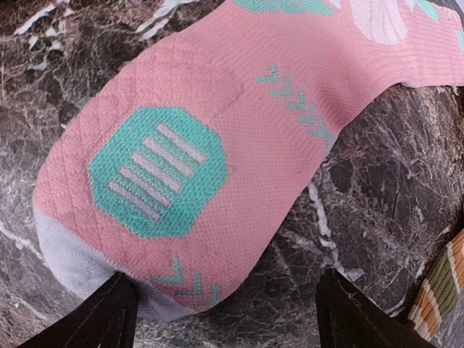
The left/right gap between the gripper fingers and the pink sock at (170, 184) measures 2.0 centimeters left.
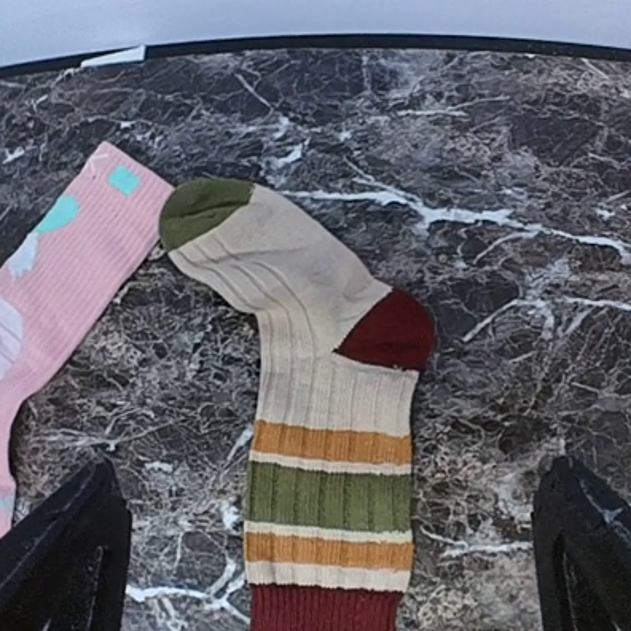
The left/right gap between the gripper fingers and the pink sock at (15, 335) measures 19.6 centimeters left.
